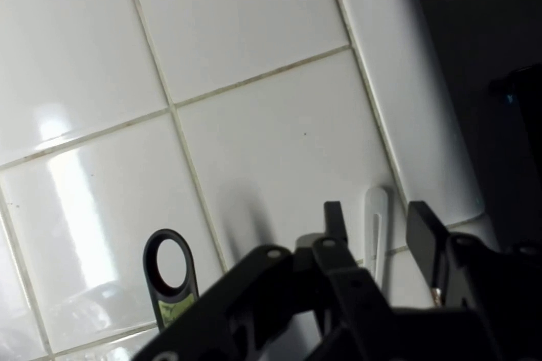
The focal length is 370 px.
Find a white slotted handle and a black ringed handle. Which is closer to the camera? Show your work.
White slotted handle: pixel (376, 198), depth ≈ 20.0 cm
Black ringed handle: pixel (172, 291), depth ≈ 17.4 cm
Comparison: 17.4 < 20.0
Answer: black ringed handle
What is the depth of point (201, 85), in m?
0.21
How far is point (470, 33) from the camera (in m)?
1.07
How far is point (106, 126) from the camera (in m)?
0.21
